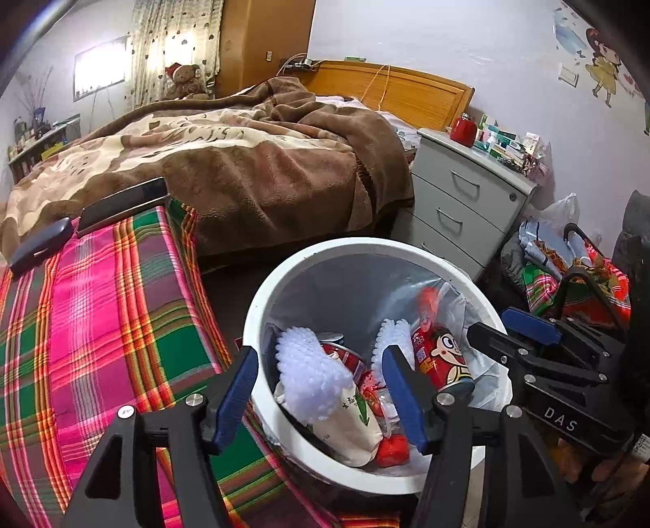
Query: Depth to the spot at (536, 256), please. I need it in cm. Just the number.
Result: 34.1
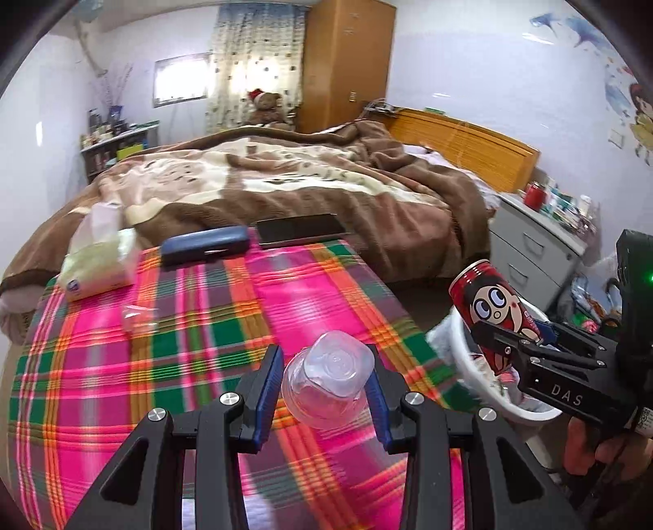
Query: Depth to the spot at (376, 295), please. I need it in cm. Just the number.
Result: 31.9
